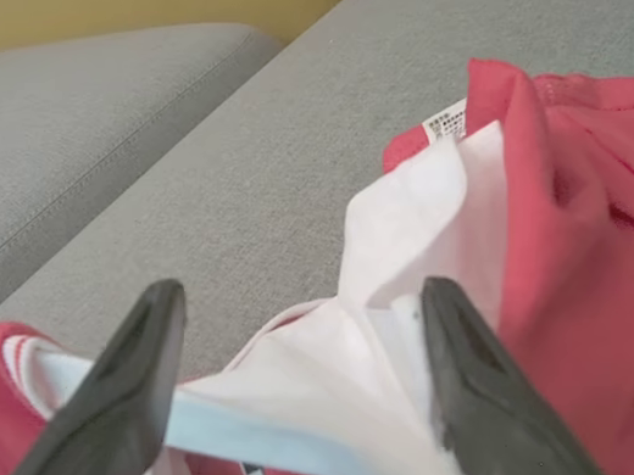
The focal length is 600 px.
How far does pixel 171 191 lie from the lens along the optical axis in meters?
0.35

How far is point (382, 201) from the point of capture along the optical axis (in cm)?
15.0

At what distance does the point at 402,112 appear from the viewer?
29.9 centimetres

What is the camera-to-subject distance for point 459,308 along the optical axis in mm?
92

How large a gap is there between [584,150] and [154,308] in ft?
0.40

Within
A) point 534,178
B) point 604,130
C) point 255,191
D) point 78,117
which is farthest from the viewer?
point 78,117

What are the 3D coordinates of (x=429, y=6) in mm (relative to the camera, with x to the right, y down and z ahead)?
(76, -157, 407)

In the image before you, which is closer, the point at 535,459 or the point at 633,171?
the point at 535,459

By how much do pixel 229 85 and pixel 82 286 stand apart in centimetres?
39.4

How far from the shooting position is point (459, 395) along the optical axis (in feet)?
0.26

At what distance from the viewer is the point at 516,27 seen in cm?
33.0

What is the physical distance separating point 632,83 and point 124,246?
0.808 ft

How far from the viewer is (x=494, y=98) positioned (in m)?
0.16

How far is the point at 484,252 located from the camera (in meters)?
0.13

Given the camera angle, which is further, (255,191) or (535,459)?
(255,191)

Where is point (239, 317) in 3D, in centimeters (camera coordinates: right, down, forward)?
(-3.0, 3.1, 23.1)

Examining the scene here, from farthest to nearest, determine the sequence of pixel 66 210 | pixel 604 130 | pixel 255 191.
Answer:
pixel 66 210 > pixel 255 191 > pixel 604 130

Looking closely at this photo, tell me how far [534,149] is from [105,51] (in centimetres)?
74.8

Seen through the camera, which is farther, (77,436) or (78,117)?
(78,117)

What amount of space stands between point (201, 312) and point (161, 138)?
38.8cm

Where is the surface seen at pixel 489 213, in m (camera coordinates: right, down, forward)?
(0.038, -0.005, 0.134)

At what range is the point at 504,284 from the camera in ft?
0.41

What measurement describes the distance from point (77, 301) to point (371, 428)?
22.9 centimetres
